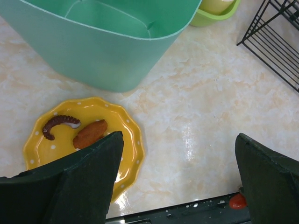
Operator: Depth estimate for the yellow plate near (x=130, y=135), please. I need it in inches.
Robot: 15.4 in
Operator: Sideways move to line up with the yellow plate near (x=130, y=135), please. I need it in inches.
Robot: left 3.6 in
